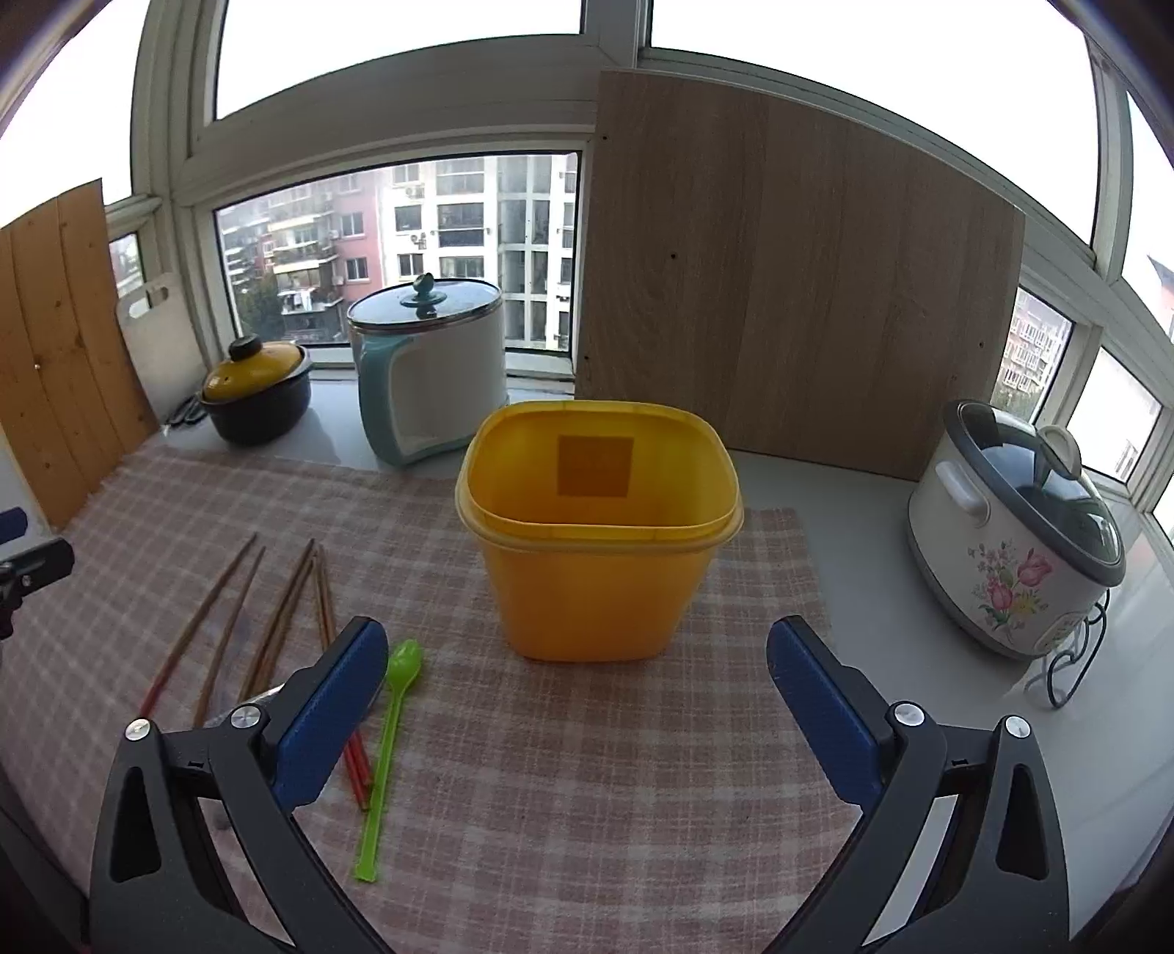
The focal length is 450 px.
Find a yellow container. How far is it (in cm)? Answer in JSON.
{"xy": [596, 511], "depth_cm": 31.7}
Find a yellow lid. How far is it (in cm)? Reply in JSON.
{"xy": [254, 365], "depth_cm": 42.6}
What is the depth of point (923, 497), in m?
0.346
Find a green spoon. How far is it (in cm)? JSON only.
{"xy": [405, 664], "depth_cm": 26.1}
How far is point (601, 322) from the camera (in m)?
0.449
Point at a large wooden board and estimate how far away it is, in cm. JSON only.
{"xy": [792, 276], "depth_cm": 39.2}
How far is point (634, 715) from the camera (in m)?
0.265
